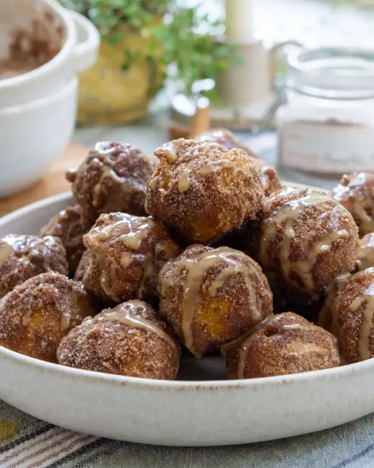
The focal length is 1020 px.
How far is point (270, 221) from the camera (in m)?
0.359
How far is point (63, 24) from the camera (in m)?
0.518
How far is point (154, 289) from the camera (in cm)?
35.3
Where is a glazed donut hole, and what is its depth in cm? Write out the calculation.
Location: (305, 245)
Endpoints: (298, 311), (311, 189)
Size in pixels = √((311 - 298)² + (311 - 189)²) = 123 px
True size ≈ 4.3 cm
Distance = focal length · true size / size in pixels = 1020 · 4.3 / 123 = 35.7 cm
